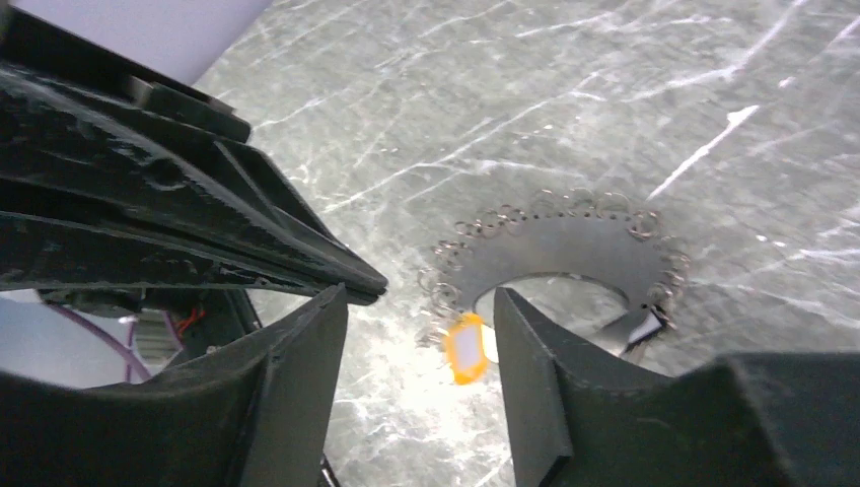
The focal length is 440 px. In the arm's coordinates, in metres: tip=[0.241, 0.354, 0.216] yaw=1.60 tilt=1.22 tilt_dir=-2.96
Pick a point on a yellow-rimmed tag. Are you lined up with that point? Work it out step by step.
Yellow-rimmed tag: at (473, 369)
Spot straight below the gripper: (537, 346)
Offset right in the picture ≈ -0.050 m
Offset up in the picture ≈ -0.016 m
Picture right, in the arm's axes = (cos(yaw), sin(yaw)) = (cos(1.60), sin(1.60)) = (-0.029, 1.000)
Picture up, in the arm's axes = (-sin(yaw), cos(yaw)) = (-1.000, -0.029)
Move = offset right × picture right + offset up × picture up = -0.050 × (-0.029, 1.000) + (-0.016) × (-1.000, -0.029) = (0.017, -0.050) m
New position = tip + move = (0.241, 0.354) + (0.017, -0.050) = (0.258, 0.304) m
Length of the move = √(0.017² + (-0.050)²) = 0.053 m
Lined up (within 0.02 m)? 0.053 ≥ 0.02, so no
